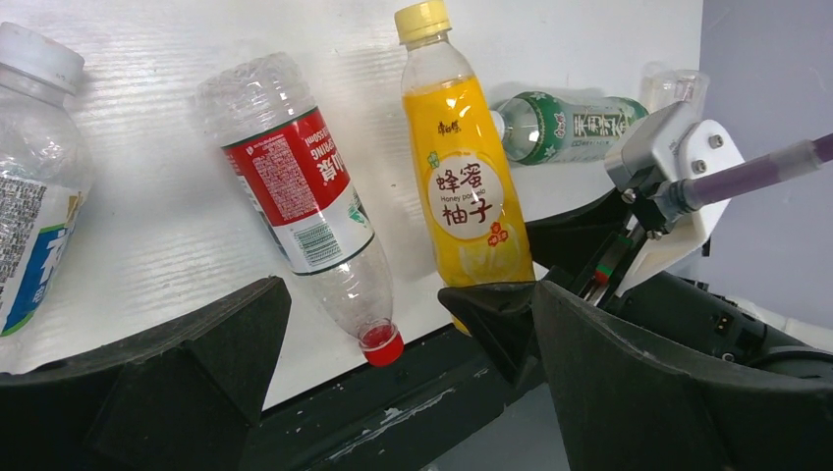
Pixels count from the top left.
If you flipped this picture across its vertical axis, on which side of the white cap near <32, 54> would the bottle near <255, 102> be: left or right?
left
To make the bottle near <255, 102> bump the yellow cap near <420, 20> by a sideways shove, should the shove go rightward or leftward, as the camera sees it?
rightward
In the camera's image, would moving the yellow cap near <420, 20> straight to the right head it toward the white cap near <32, 54>?
no
